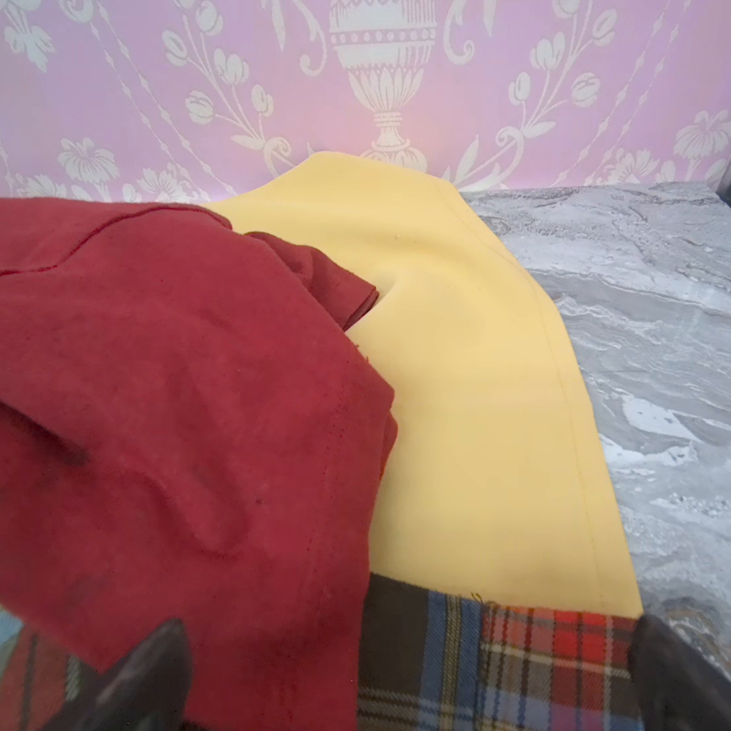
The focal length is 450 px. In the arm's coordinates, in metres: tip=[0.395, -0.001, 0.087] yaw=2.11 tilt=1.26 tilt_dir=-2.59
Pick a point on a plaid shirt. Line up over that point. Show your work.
Plaid shirt: at (496, 696)
Going straight down, the gripper lands at: (409, 719)
Gap right in the picture ≈ 0.028 m
Gap up in the picture ≈ 0.004 m
Picture right, in the arm's axes = (cos(yaw), sin(yaw)) = (cos(2.11), sin(2.11)) = (-0.513, 0.858)
Picture up, in the arm's axes = (-sin(yaw), cos(yaw)) = (-0.858, -0.513)
Move = gap right × picture right + gap up × picture up = 0.028 × (-0.513, 0.858) + 0.004 × (-0.858, -0.513) = (-0.018, 0.022) m
Target = tip + move = (0.395, -0.001) + (-0.018, 0.022) = (0.377, 0.021) m
Distance to move = √((-0.018)² + 0.022²) = 0.028 m
Lined up already (within 0.02 m)? 0.028 ≥ 0.02, so no
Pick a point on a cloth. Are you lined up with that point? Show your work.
Cloth: at (77, 390)
Going straight down, the gripper lands at: (409, 719)
Gap right in the picture ≈ -0.091 m
Gap up in the picture ≈ 0.059 m
Picture right, in the arm's axes = (cos(yaw), sin(yaw)) = (cos(2.11), sin(2.11)) = (-0.513, 0.858)
Picture up, in the arm's axes = (-sin(yaw), cos(yaw)) = (-0.858, -0.513)
Move = gap right × picture right + gap up × picture up = -0.091 × (-0.513, 0.858) + 0.059 × (-0.858, -0.513) = (-0.004, -0.108) m
Target = tip + move = (0.395, -0.001) + (-0.004, -0.108) = (0.391, -0.109) m
Distance to move = √((-0.004)² + (-0.108)²) = 0.108 m
Lined up (within 0.02 m)? 0.108 ≥ 0.02, so no
